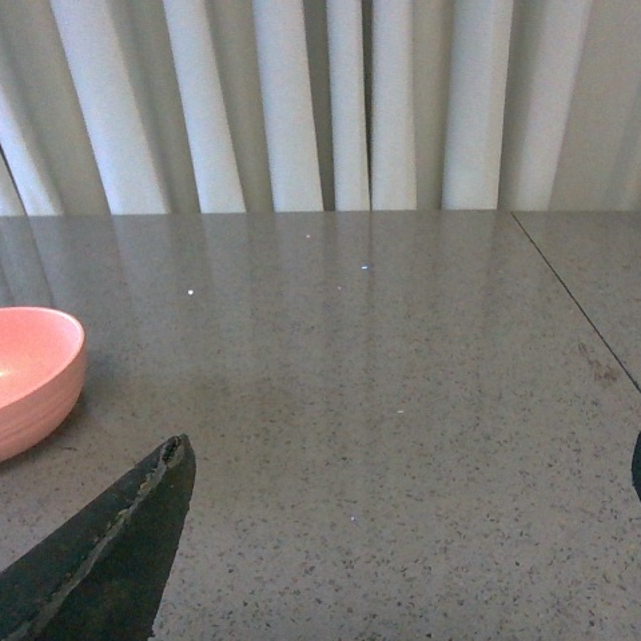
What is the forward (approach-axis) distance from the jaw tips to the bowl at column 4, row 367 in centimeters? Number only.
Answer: 24.2
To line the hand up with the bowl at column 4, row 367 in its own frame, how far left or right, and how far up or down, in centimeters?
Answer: left: 26.5, down: 14.9
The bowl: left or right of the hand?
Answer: left
